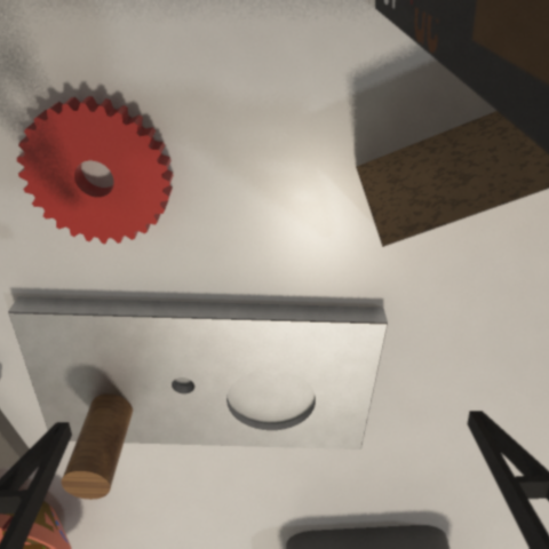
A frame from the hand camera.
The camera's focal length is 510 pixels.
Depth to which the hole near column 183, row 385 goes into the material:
0.5 cm
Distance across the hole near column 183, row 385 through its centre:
1.0 cm
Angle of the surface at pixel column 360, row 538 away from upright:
0°
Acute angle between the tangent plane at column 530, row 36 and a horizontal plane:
90°
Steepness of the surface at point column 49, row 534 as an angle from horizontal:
55°
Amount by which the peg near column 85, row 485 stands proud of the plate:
3.7 cm
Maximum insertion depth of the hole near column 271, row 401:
0.4 cm
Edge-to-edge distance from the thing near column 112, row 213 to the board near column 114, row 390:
3.0 cm
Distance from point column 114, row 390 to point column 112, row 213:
8.4 cm
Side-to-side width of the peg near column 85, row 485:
1.8 cm
